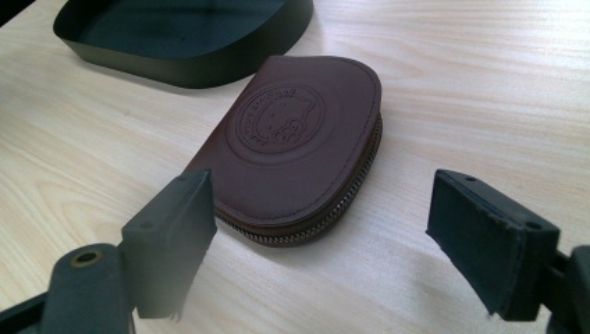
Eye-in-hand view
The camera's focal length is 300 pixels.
Input: How far back from the lens is the pouch at (x=299, y=139)? Tell me briefly.
Output: About 0.146 m.
Input: How far back from the lens is point (x=395, y=260)? Tell me briefly.
Output: About 0.132 m.
Input: How far back from the lens is point (x=61, y=291)? Tell me briefly.
Output: About 0.052 m.
Input: How far back from the lens is point (x=536, y=241)? Tell me briefly.
Output: About 0.062 m.
Input: How far back from the lens is point (x=145, y=162)? Tell me briefly.
Output: About 0.207 m.
Input: How far back from the lens is point (x=123, y=74)? Tell me briefly.
Output: About 0.276 m.
